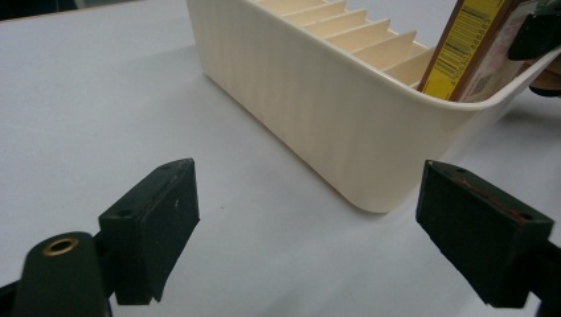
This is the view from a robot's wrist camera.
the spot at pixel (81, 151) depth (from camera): 23.3 cm.
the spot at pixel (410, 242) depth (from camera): 21.1 cm.
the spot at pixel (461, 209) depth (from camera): 8.1 cm.
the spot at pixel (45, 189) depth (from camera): 20.6 cm.
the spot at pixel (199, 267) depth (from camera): 18.2 cm.
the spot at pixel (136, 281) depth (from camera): 6.5 cm.
